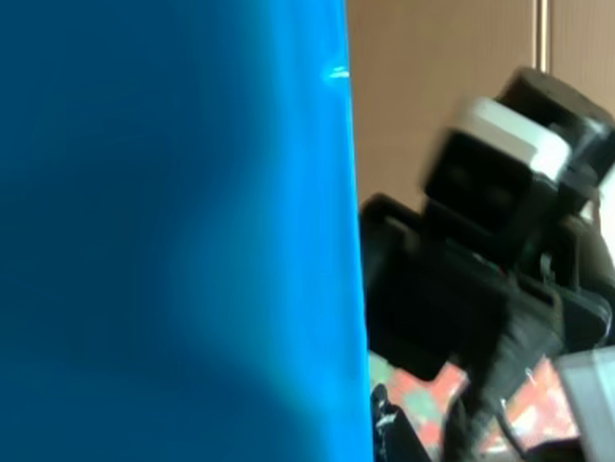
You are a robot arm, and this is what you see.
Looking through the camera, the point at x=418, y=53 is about 83.0 cm away.
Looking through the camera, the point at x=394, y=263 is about 23.4 cm away.
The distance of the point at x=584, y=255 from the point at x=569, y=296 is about 2.8 cm.
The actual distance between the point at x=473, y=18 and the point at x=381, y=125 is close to 22.7 cm.
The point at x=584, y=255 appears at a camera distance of 27.7 cm.
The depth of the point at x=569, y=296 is 26.8 cm.
